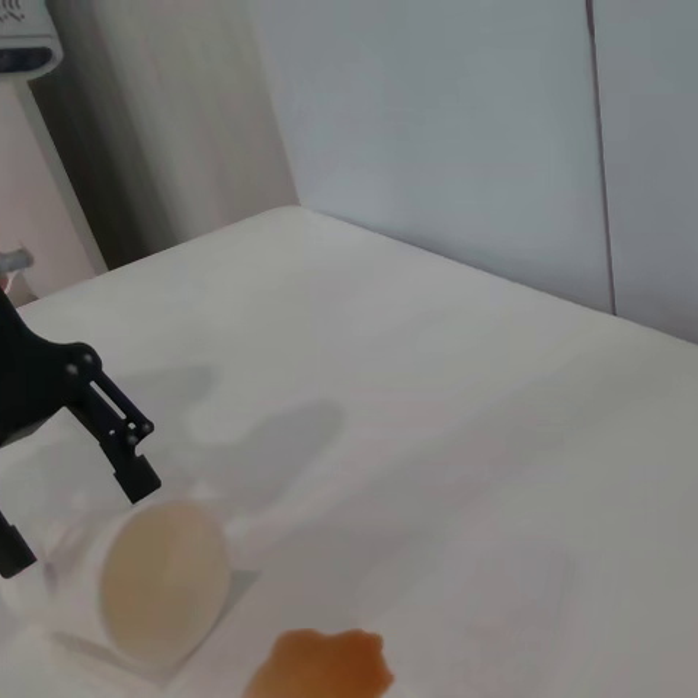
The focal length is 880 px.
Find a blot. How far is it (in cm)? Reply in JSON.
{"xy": [320, 671], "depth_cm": 36.9}
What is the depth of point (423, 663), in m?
0.36
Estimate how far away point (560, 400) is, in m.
0.52
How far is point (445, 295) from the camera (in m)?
0.67
